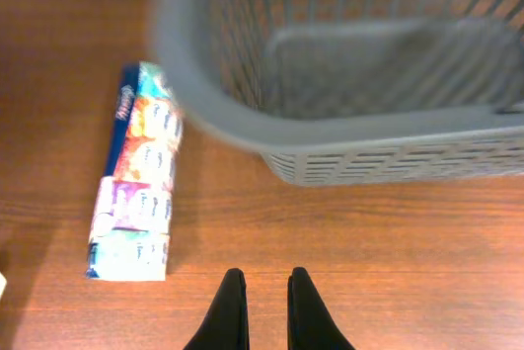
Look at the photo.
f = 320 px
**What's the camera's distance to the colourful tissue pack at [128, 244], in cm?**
approx. 34.0 cm

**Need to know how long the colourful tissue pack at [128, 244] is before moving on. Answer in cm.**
approx. 26.2 cm

